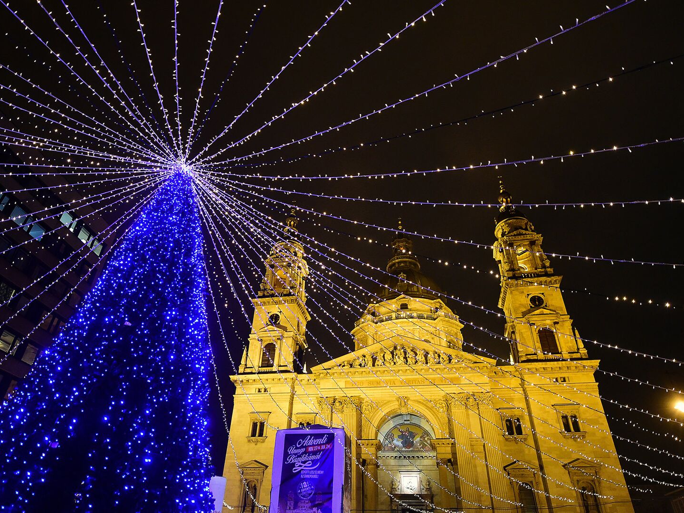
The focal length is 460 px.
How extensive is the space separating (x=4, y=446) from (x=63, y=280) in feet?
95.9

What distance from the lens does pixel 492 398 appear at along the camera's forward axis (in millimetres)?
28749

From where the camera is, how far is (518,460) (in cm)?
2637

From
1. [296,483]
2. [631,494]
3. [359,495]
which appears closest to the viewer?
[296,483]

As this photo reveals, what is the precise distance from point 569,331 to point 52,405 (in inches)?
1225

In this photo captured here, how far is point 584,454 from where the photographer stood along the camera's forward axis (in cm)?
2609

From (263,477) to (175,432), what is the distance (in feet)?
71.8

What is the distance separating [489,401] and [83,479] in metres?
26.1

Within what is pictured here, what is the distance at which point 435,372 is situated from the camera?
3001cm

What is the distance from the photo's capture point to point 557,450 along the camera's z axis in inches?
1039

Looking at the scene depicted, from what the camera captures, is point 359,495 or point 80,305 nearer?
point 80,305

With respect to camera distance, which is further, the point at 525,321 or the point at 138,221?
the point at 525,321

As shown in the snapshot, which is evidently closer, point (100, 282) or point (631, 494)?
point (100, 282)

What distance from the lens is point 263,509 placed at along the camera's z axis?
83.2 ft

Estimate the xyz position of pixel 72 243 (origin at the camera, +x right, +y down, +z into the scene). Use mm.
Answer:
(-19279, -930, 32356)

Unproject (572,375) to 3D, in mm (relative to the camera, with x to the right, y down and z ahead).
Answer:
(14216, 7392, 28679)

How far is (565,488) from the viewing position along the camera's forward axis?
2513cm

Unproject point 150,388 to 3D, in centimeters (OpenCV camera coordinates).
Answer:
(-316, 217, 746)

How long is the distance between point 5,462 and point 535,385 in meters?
28.3

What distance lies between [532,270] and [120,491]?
32.9m

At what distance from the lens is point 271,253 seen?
123 feet

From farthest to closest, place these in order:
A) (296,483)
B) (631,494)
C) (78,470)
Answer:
(631,494) → (296,483) → (78,470)

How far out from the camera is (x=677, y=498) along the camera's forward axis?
1110 inches
